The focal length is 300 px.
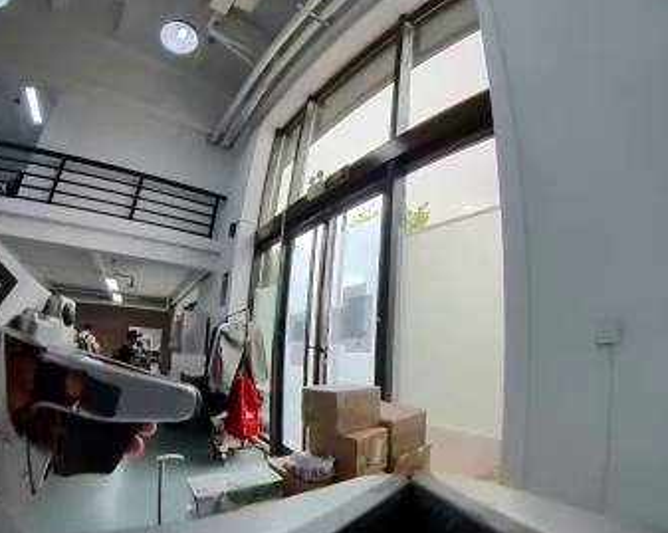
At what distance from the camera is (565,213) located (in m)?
0.878

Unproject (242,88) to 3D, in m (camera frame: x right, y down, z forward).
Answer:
(-1.431, -2.671, 4.394)

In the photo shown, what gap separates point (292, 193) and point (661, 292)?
11.840 feet

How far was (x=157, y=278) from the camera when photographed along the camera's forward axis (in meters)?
5.713

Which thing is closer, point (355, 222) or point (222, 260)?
point (355, 222)

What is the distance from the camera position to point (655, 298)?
57.0 cm

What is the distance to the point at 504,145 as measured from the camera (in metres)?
1.160

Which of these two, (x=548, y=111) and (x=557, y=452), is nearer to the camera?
(x=557, y=452)

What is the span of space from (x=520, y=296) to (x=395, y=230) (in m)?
1.181

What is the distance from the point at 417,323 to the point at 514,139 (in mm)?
1137

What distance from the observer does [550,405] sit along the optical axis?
751 millimetres

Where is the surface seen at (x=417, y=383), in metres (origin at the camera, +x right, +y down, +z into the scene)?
(0.480, 0.691, 1.633)

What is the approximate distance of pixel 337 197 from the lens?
8.890ft

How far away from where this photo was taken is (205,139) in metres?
5.422

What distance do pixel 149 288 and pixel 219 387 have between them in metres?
3.980

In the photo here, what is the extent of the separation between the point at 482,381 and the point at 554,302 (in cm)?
64.9

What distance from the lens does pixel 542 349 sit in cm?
83.1

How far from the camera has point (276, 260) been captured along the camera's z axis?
375.1cm

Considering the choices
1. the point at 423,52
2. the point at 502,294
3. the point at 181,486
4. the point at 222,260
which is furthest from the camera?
the point at 222,260

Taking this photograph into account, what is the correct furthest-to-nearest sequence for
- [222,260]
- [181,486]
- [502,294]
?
1. [222,260]
2. [181,486]
3. [502,294]

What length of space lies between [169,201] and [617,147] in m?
5.600

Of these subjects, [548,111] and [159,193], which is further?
[159,193]

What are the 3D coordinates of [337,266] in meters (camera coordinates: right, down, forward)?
(0.032, -0.002, 2.585)
